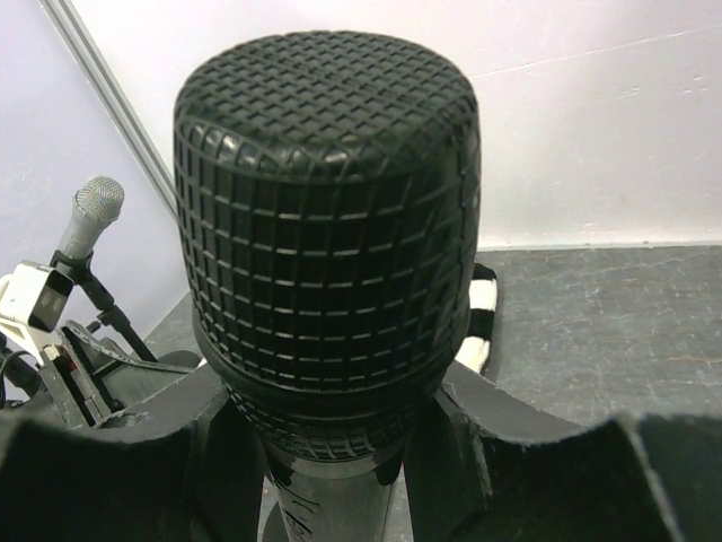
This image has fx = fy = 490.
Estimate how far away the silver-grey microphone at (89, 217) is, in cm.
49.0
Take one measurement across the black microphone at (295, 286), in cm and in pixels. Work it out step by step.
True size ≈ 3.7 cm
Edge pixels: (191, 286), (467, 286)
Size in pixels = 467 − 191 = 276 px
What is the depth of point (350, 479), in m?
0.09
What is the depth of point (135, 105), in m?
0.86
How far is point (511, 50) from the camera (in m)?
0.56
